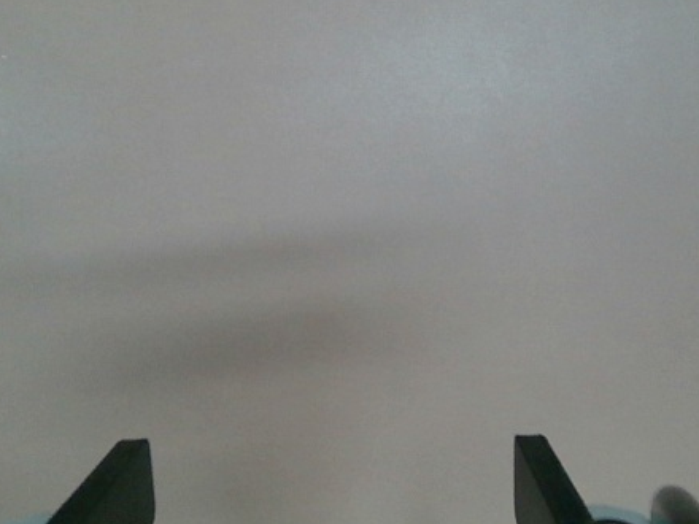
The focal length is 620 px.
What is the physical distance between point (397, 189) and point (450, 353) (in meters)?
0.177

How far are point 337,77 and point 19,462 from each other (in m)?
0.528

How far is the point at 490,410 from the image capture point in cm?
64.4

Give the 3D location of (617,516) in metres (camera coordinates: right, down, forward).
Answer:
(0.286, 0.271, 0.657)

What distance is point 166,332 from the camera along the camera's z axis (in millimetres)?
646

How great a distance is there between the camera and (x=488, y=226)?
0.608 m

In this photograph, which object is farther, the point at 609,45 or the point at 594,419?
the point at 594,419

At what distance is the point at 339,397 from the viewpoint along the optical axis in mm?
650

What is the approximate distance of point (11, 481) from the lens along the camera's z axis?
2.248ft

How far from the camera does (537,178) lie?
1.959 ft

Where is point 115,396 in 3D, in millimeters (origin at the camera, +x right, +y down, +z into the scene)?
(-245, 140, 662)

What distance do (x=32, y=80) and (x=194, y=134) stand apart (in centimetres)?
16.8

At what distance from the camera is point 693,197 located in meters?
0.592

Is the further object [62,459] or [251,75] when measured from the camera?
[62,459]

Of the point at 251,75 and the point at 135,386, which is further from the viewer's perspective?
the point at 135,386

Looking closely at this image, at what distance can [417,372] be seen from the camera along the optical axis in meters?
0.640

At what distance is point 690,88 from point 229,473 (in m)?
0.612

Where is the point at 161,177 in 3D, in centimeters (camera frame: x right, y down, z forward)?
(-18.7, -8.5, 61.7)

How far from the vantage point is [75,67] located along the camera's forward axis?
601mm

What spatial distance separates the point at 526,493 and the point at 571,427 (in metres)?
0.551

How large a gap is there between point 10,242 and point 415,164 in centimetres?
41.9
